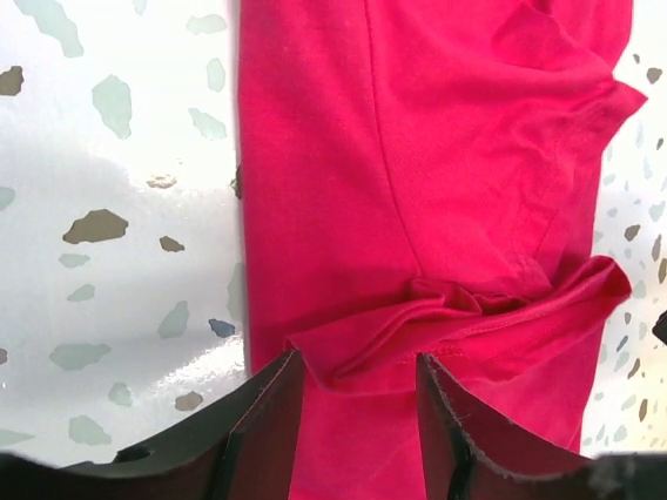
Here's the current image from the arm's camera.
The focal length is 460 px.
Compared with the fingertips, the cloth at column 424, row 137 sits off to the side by 2.7 centimeters to the right.
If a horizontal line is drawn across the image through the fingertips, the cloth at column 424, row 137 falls above it.
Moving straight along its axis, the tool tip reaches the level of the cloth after 10.6 centimeters.
